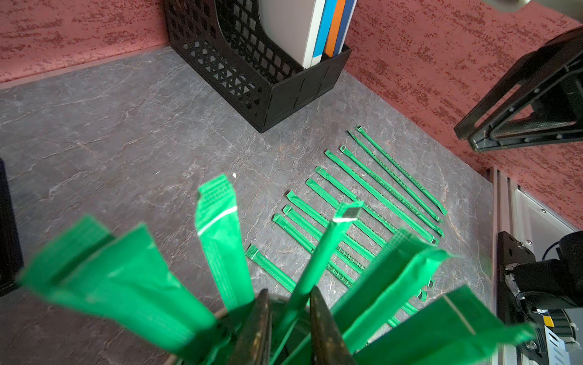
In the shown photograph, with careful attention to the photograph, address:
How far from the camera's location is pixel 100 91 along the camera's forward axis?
30.5 cm

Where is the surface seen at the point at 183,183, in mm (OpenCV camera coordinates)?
(-141, 3, 274)

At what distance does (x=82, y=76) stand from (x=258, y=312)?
0.428 m

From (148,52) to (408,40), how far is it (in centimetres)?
58.0

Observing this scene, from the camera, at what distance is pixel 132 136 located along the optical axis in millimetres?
285

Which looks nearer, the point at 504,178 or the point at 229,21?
the point at 229,21

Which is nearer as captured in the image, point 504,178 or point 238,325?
point 238,325

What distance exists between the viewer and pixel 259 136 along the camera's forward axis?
35.4cm

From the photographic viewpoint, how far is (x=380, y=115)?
1.660 ft

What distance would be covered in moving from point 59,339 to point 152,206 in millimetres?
126

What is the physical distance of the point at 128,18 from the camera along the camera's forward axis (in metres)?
0.347

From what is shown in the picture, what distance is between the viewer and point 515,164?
521 millimetres

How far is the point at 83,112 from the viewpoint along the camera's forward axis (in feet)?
0.921

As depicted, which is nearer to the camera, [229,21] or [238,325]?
[238,325]

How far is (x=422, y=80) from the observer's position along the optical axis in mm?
535

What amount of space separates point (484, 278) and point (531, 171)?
14.20 inches

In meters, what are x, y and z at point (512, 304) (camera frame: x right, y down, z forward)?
(0.355, 0.184, 0.325)
